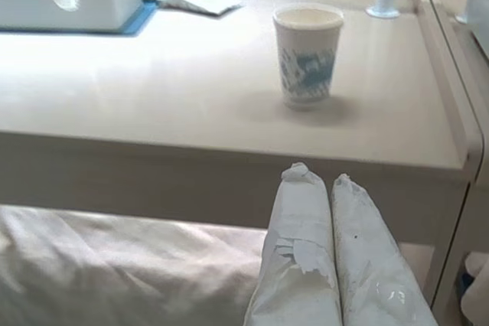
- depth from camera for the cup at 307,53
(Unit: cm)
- Approx. 51.3 centimeters
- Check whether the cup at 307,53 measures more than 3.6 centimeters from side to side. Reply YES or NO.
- YES
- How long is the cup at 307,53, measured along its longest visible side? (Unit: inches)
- Approx. 4.2 inches
